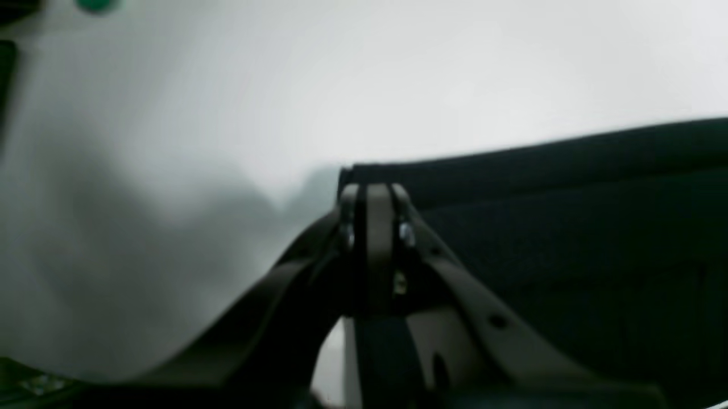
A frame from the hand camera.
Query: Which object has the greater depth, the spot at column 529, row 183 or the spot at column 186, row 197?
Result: The spot at column 186, row 197.
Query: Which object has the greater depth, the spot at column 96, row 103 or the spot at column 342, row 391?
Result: The spot at column 96, row 103.
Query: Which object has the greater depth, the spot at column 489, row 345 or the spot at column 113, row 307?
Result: The spot at column 113, row 307.
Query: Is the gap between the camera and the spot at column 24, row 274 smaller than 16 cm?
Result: No.
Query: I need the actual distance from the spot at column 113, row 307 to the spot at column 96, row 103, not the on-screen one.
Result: Approximately 18.7 cm.
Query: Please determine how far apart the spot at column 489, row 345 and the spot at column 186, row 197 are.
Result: Approximately 27.1 cm.
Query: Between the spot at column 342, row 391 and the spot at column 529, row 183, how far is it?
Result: Approximately 19.4 cm.
